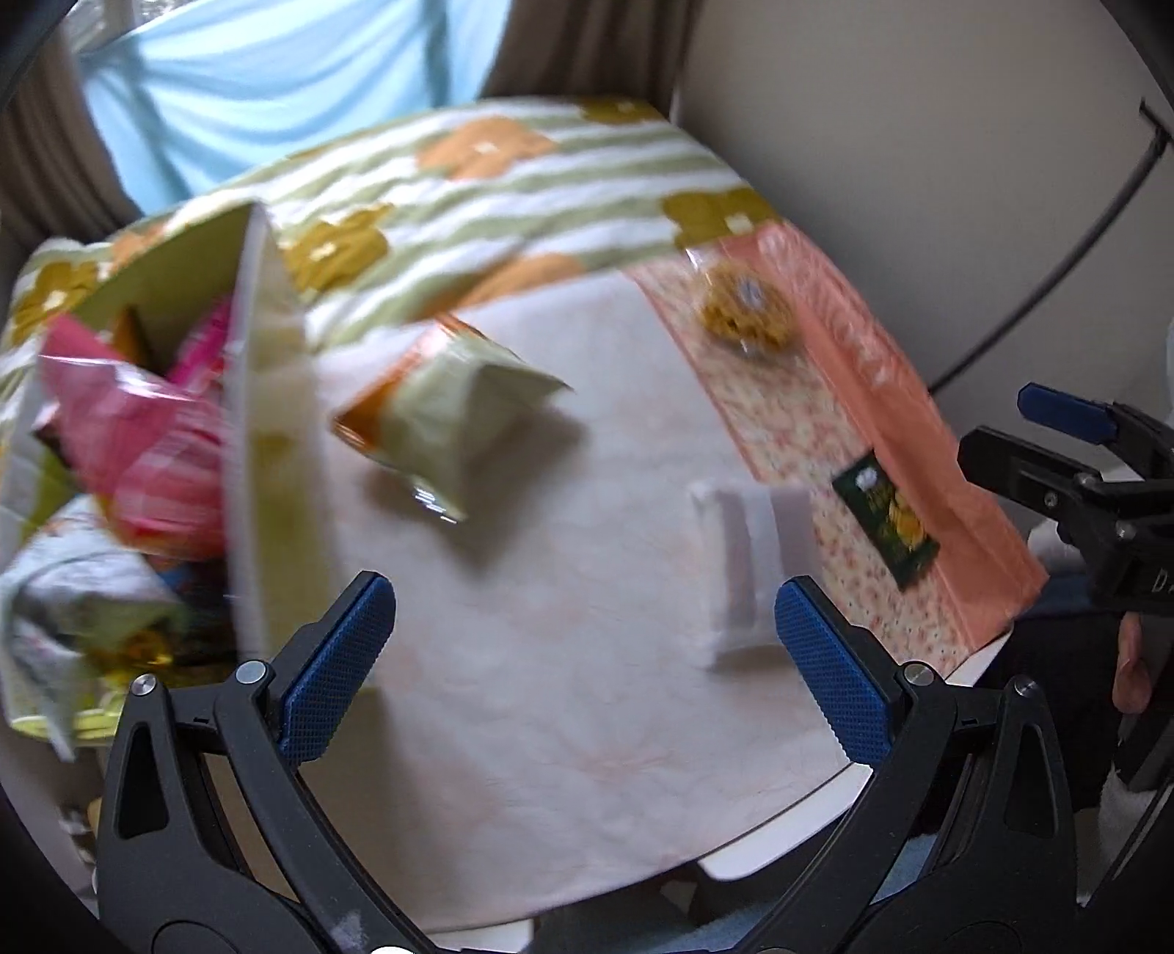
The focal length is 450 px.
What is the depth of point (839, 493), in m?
0.289
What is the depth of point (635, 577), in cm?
25.5
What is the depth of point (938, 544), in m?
0.266
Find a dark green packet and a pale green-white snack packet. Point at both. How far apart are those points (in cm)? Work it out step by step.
Dark green packet: pixel (866, 488), depth: about 28.7 cm
Pale green-white snack packet: pixel (446, 402), depth: about 23.7 cm
Difference in the image plane: about 28.7 cm
Depth difference = 28.7 - 23.7 = 5.0 cm
Distance = sqrt(difference in the image plane^2 + depth difference^2) = sqrt(28.7^2 + 5.0^2) = 29.1 cm
